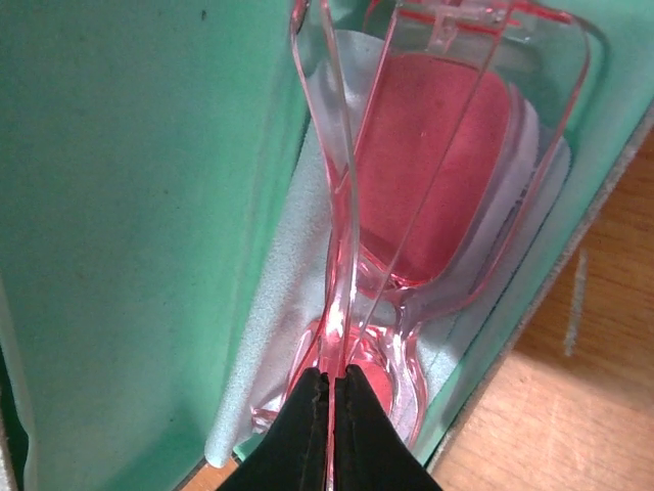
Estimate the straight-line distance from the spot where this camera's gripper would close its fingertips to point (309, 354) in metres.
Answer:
0.018

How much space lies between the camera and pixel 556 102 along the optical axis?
0.234 ft

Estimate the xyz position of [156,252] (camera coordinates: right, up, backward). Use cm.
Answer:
(-4.0, -0.2, -9.3)

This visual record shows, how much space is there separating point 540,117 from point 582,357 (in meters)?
0.051

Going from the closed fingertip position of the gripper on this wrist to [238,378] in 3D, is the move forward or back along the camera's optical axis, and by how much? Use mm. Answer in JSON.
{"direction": "forward", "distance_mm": 26}

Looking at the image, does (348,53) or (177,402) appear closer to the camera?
(348,53)

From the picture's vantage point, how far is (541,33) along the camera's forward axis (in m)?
0.069

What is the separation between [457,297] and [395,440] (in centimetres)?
4.0

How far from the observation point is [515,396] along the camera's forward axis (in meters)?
0.095

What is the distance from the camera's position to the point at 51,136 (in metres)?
0.064

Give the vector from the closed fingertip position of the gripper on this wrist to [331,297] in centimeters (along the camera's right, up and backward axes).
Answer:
(0.0, 1.9, -0.8)

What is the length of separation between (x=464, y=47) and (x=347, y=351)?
0.075 m

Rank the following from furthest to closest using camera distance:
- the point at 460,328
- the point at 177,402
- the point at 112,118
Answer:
the point at 177,402 > the point at 460,328 > the point at 112,118

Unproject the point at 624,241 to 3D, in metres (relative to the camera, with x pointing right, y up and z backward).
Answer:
(0.056, 0.000, -0.075)

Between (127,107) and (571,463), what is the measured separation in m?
0.120

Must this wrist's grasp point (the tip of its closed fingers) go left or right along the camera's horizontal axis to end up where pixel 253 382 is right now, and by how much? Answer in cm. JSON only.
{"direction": "left", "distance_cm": 2.4}

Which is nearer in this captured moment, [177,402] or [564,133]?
[564,133]

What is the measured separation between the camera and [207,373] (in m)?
0.130

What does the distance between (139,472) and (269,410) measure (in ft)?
0.143

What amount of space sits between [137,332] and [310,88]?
7.3cm

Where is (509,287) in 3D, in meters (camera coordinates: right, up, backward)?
(0.039, -0.010, -0.086)

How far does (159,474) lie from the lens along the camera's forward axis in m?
0.129

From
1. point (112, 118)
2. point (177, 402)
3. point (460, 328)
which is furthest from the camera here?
point (177, 402)

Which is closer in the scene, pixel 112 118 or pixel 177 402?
pixel 112 118

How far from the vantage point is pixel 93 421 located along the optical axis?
0.323 ft

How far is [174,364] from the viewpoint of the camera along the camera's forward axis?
11.6 centimetres

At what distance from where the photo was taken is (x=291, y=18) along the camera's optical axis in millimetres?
86
